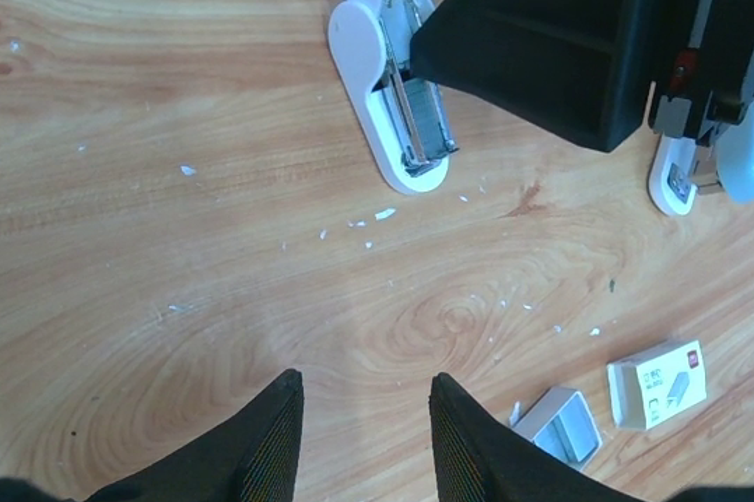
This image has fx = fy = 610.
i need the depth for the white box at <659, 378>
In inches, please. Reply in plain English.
From where the picture was taken, the white box at <659, 378> is about 10.9 in away.
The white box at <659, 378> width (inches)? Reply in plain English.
To fit around the white box at <659, 378>, the fingers should spread 1.3 in.
